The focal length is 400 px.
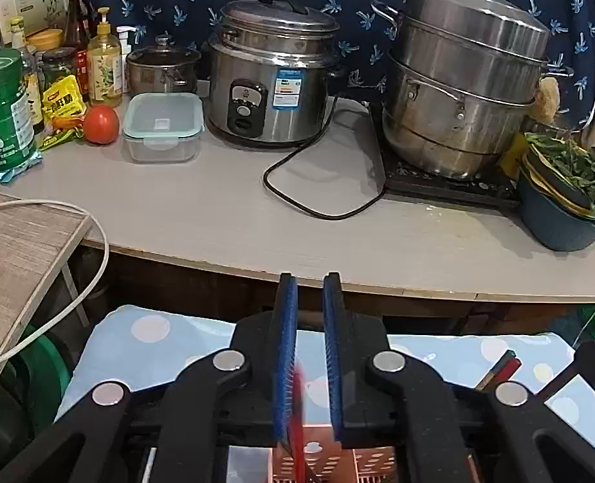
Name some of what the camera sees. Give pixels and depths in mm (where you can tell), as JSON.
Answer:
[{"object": "red chopstick", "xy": [295, 433]}, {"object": "steamer pot", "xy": [464, 79], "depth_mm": 544}, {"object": "rice cooker", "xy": [274, 79], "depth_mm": 645}]

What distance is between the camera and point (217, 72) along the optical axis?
0.677m

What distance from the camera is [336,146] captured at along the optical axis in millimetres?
809

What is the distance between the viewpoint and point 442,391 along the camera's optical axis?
70 millimetres

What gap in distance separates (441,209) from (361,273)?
0.243m

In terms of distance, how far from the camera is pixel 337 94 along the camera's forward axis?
3.279 feet

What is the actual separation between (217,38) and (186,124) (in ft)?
0.571

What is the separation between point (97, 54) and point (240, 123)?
38.1 centimetres

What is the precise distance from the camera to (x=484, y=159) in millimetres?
646

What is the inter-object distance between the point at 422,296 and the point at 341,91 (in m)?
0.658

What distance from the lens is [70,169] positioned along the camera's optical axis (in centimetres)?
61.6

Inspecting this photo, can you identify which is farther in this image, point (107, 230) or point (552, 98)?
point (552, 98)

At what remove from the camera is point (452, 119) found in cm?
58.7

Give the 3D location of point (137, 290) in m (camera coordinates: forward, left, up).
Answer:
(0.715, 0.305, -0.101)

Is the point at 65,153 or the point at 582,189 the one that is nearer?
the point at 582,189

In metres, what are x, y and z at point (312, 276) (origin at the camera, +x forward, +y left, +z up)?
(0.522, -0.019, -0.047)

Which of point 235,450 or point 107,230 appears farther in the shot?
point 107,230

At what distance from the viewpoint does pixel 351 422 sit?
70mm
